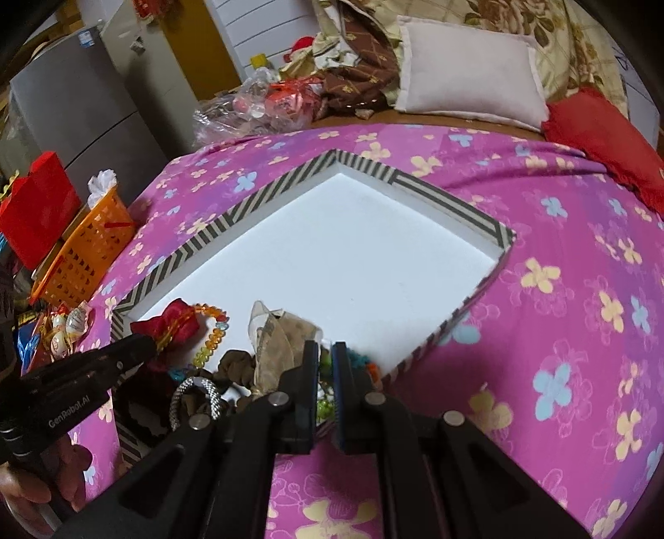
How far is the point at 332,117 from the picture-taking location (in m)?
0.60

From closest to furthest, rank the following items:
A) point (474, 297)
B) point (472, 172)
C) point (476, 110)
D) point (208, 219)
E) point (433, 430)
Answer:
point (433, 430) < point (474, 297) < point (472, 172) < point (208, 219) < point (476, 110)

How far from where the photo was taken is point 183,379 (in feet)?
0.54

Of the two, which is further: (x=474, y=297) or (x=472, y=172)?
(x=472, y=172)

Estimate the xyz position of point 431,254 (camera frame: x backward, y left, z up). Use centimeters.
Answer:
(-18.9, -8.9, 2.4)

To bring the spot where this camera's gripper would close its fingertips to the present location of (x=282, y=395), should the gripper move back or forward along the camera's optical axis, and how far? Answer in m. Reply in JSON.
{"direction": "back", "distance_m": 0.050}

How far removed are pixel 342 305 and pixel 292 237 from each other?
9.8cm

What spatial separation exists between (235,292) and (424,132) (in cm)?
34.8

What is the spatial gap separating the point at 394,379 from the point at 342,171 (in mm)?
245

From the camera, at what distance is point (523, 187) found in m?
0.21

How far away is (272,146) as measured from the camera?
1.529 ft

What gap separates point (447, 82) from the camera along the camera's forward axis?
0.40 meters

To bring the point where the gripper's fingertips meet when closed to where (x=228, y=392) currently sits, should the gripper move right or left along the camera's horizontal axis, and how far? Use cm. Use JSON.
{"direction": "left", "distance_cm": 6.5}

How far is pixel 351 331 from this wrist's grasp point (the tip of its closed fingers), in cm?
4.7

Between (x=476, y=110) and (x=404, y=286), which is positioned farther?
(x=476, y=110)

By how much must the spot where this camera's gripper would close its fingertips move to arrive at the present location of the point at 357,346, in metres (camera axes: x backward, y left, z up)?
(-0.035, -0.023, -0.006)

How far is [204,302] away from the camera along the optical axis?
0.756 feet

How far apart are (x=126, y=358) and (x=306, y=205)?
230mm

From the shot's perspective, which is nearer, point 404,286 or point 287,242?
point 404,286

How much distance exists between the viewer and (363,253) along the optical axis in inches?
8.26

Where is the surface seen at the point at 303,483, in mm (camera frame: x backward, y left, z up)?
(-119, 10, -121)

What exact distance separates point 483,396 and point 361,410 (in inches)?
3.88

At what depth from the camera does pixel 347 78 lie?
1.649 feet

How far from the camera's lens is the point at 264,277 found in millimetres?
226

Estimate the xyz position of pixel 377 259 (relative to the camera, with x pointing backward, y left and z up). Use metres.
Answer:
(-0.202, -0.046, 0.020)

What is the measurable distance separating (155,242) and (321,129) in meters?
0.39

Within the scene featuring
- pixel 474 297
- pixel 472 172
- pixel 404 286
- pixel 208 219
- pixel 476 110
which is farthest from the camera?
pixel 476 110
